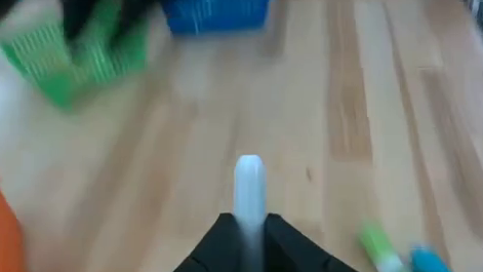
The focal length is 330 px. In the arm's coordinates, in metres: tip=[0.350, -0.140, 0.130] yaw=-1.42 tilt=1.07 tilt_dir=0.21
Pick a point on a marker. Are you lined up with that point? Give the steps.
Marker: pixel (247, 206)
Going straight down, the gripper lands at: (252, 231)
Gap right in the image ≈ -0.001 m
Gap up in the image ≈ 0.000 m
Image right, in the arm's axes = (cos(yaw), sin(yaw)) = (cos(-1.42), sin(-1.42)) = (0.150, -0.989)
Image up, in the arm's axes = (-sin(yaw), cos(yaw)) = (0.989, 0.150)
Move = gap right × image right + gap up × image up = -0.001 × (0.150, -0.989) + 0.000 × (0.989, 0.150) = (0.000, 0.001) m
New position = tip + move = (0.350, -0.140) + (0.000, 0.001) = (0.350, -0.139) m
Distance to move = √(0.000² + 0.001²) = 0.001 m
Lined up (within 0.02 m)? 0.001 < 0.02, so yes
